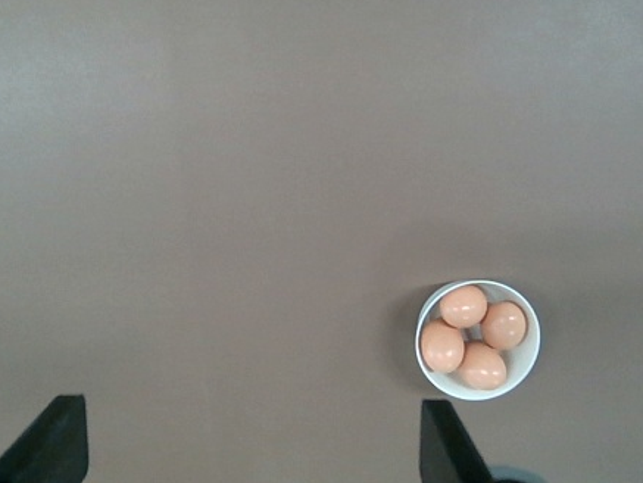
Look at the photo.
Along the gripper's pointing direction, the smooth tan egg near (442, 340) lies ahead of the fingertips by 36.0 centimetres.
Laterally, the small smooth tan-orange oval egg near (503, 326) lies away from the gripper tips by 21.2 centimetres right.
Measured against the claw, the smooth tan egg near (442, 340) lies right.
Along the tool axis, the small smooth tan-orange oval egg near (503, 326) sits beyond the tool tip by 36.5 centimetres.
